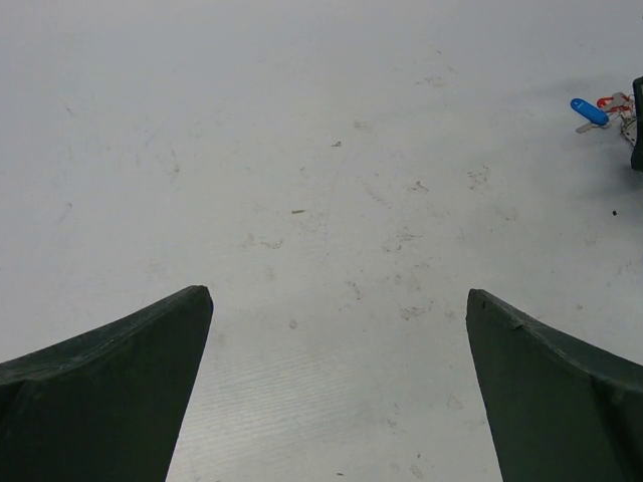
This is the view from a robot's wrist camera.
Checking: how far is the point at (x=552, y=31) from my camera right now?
578mm
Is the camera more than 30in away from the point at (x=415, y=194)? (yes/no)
no
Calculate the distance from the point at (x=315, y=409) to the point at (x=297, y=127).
283mm
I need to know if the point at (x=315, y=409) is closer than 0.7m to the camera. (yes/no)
yes
